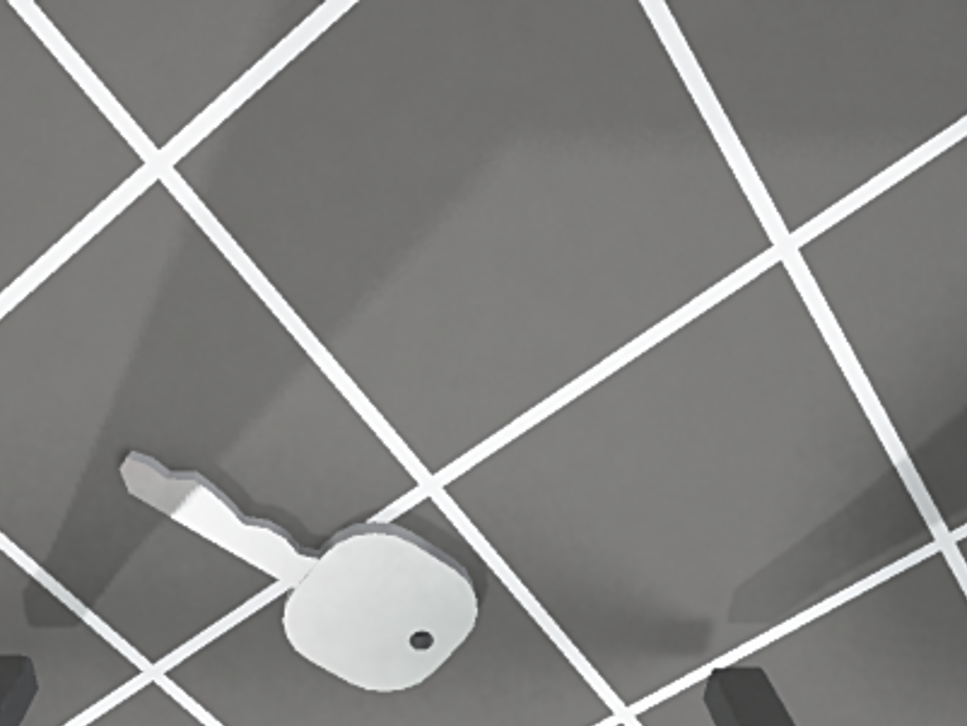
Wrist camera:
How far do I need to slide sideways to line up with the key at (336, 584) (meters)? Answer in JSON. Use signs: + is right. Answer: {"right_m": -0.005}
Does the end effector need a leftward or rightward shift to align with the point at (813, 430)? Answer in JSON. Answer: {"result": "right"}
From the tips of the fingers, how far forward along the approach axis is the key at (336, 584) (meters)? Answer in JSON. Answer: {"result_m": 0.006}
